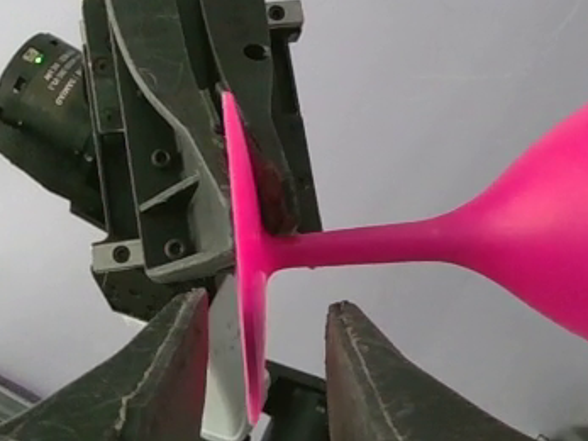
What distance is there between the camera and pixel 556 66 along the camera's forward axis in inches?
32.98

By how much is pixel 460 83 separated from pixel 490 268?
695 millimetres

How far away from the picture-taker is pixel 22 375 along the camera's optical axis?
81.8 cm

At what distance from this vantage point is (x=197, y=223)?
0.726 ft

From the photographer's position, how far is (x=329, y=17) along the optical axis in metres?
0.80

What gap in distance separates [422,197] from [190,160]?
0.66m

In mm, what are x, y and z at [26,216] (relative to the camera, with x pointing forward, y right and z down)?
(786, -291, -4)

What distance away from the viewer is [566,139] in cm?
16.3

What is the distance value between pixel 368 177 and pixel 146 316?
48.3 cm

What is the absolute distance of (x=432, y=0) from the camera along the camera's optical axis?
0.81 meters

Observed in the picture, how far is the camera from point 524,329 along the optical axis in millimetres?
895

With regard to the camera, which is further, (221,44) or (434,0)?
(434,0)

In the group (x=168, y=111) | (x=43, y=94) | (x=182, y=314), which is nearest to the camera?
(x=182, y=314)

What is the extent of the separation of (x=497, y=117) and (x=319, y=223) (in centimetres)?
64.4

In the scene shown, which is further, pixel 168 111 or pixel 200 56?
pixel 200 56

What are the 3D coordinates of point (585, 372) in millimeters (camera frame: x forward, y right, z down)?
(916, 363, 189)

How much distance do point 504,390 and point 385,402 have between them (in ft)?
2.87

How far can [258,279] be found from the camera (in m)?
0.16

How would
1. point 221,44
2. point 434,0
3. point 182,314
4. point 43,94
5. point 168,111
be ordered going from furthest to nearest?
point 434,0
point 43,94
point 221,44
point 168,111
point 182,314

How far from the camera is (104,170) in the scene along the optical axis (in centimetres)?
25.6

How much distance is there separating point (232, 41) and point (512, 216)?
0.355 feet

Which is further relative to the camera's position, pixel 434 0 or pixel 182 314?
pixel 434 0

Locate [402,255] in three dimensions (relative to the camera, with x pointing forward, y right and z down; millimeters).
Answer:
(167, 24, 8)
